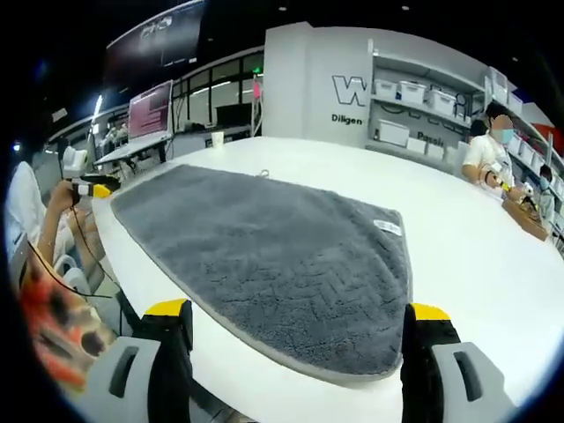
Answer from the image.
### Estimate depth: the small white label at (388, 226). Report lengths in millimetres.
~294 mm

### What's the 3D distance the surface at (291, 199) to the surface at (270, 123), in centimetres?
~274.4 cm

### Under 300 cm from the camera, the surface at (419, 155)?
yes

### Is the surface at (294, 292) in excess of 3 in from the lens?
yes

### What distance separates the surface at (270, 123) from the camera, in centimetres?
~265.2 cm

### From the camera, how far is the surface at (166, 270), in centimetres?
~19.5 cm

